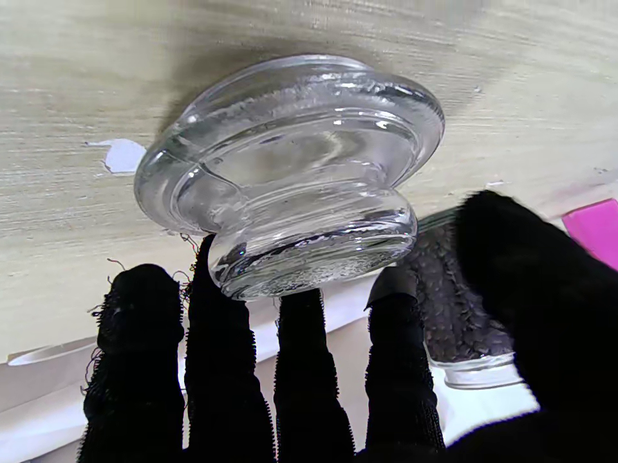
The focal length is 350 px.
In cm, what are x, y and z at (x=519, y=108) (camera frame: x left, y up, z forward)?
(-9.0, 5.2, 15.0)

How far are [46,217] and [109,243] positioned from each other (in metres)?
0.043

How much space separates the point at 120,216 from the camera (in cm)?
14.4

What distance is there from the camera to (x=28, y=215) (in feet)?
0.401

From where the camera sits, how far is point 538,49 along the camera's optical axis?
4.40 inches

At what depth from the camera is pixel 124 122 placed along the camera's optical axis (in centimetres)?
9.4

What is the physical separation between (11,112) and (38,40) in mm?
23

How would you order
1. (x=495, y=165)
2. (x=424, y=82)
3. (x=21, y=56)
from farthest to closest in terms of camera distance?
(x=495, y=165), (x=424, y=82), (x=21, y=56)

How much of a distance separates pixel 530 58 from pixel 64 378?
2.048 ft

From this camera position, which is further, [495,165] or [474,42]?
[495,165]

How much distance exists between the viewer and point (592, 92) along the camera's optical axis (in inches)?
6.06

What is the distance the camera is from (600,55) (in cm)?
12.5

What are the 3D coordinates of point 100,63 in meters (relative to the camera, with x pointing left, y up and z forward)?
(0.044, 0.035, 0.073)

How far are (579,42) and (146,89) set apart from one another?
13.4 centimetres

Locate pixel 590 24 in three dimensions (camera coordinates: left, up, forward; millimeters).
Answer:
(-86, 63, 106)

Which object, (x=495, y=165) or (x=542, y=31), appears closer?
(x=542, y=31)

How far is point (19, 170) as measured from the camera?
99 mm

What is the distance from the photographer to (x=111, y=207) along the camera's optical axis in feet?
0.443

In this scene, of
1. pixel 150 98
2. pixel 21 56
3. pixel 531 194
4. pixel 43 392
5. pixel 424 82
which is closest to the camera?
pixel 21 56

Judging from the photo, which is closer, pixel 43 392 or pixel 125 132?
pixel 125 132

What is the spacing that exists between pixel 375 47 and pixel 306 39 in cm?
2.1

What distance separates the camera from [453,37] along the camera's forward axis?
3.83 inches

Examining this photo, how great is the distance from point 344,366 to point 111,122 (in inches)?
23.55
